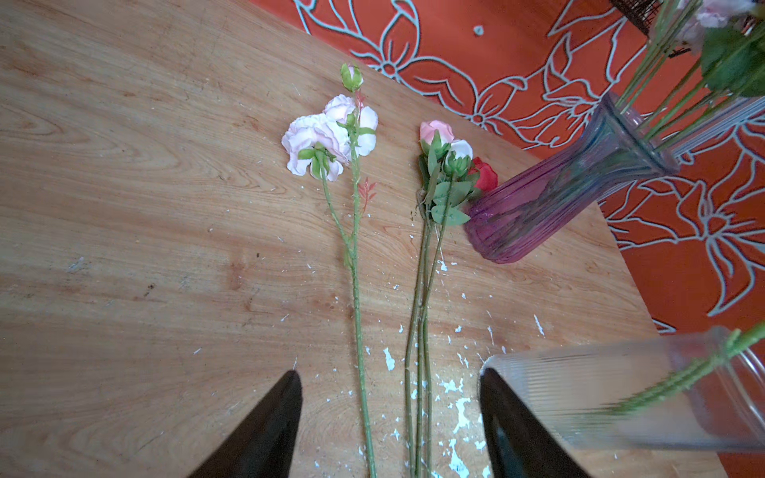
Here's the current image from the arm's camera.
To pan the camera from the purple vase at pixel <559, 198> toward the loose pink stem at pixel <356, 290>, which way should it turn, left or right? -> left
If columns are counted from the image's right edge, is the purple vase at pixel <559, 198>'s column number minus the loose pink stem at pixel <356, 290>'s positive or negative? -> negative
